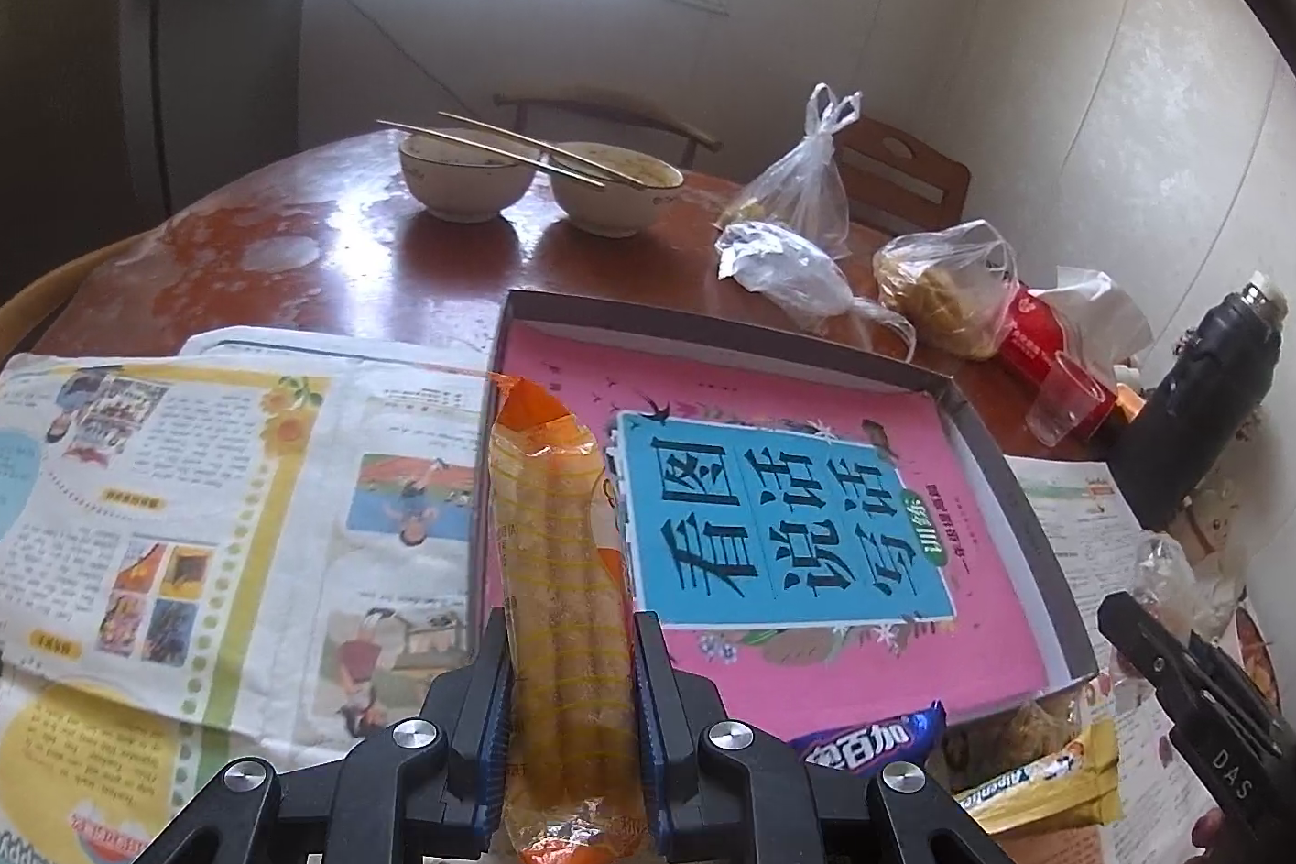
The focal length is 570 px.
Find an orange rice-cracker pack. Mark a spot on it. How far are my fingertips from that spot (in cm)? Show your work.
Where the fingertips would meet: at (579, 628), depth: about 13.1 cm
Orange rice-cracker pack: at (572, 802), depth: about 8.9 cm
Ahead = object depth - fingertip depth = 8.9 - 13.1 = -4.2 cm
Right of the fingertips: about -0.1 cm
Down from the fingertips: about 2.2 cm
Straight-line distance = sqrt(ahead^2 + right^2 + down^2) = sqrt((-4.2)^2 + (-0.1)^2 + 2.2^2) = 4.7 cm
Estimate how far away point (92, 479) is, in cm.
19.1
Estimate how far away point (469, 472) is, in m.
0.25
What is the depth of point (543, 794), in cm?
8.9
